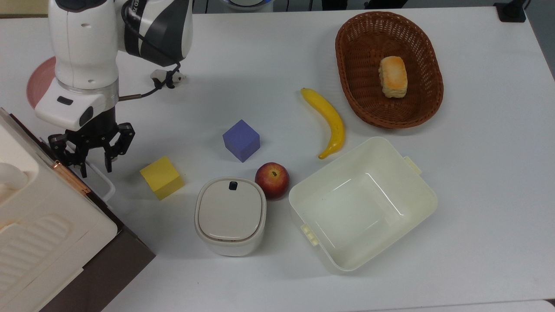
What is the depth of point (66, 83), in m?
0.553
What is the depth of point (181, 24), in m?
0.588
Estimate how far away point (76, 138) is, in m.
0.652
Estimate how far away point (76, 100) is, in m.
0.559
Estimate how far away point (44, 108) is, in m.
0.545
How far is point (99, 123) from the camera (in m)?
0.622
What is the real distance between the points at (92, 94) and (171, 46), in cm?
13.6
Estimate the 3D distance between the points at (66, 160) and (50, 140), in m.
0.047
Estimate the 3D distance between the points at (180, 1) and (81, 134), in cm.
26.7
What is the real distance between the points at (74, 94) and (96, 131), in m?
0.085
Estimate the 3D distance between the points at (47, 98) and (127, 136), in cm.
16.9
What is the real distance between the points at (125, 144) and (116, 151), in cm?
2.4
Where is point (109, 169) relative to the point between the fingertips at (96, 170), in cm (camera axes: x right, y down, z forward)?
2.6, -0.2, 0.1
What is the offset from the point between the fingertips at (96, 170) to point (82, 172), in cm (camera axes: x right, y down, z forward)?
-1.1, 0.3, -3.0
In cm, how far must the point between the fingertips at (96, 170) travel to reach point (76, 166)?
4.5
